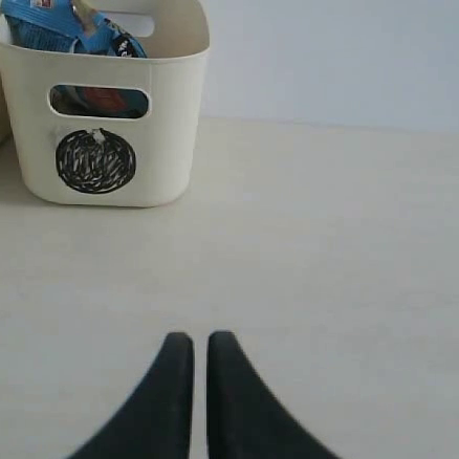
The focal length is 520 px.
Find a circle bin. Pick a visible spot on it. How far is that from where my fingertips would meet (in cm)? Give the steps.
Where the fingertips would meet: at (205, 366), depth ≈ 12.0 cm
Circle bin: at (152, 146), depth ≈ 44.0 cm
Ahead = object depth - fingertip depth = 44.0 - 12.0 = 32.0 cm
Right of the fingertips ≈ -4.7 cm
Down from the fingertips ≈ -10.3 cm
Distance = √(ahead² + right² + down²) = √(32.0² + (-4.7)² + (-10.3)²) = 33.9 cm
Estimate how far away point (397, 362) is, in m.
0.35
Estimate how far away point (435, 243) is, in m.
0.47
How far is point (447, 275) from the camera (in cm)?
43.6
